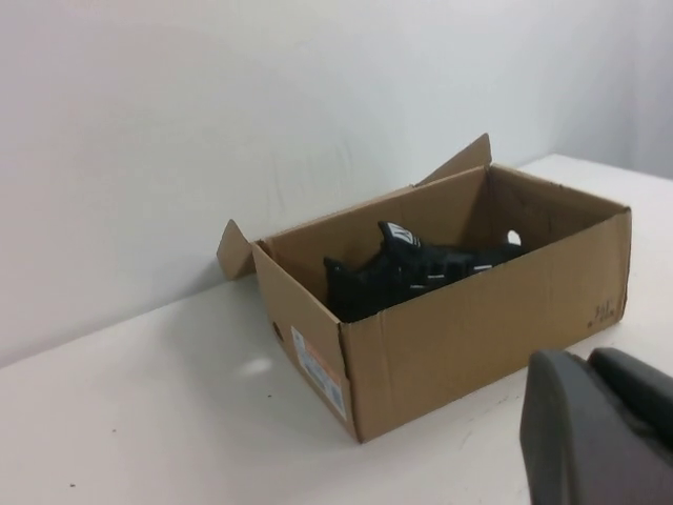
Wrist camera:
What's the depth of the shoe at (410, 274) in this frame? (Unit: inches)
approx. 26.1 inches
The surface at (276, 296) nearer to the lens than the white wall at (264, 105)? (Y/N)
Y
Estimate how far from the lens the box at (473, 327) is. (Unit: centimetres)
approx. 57.1 centimetres
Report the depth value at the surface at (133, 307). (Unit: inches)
approx. 33.4 inches
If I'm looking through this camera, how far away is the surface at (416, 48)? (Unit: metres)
approx. 0.920 metres
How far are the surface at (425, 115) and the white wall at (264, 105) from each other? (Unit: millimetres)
approx. 266 millimetres
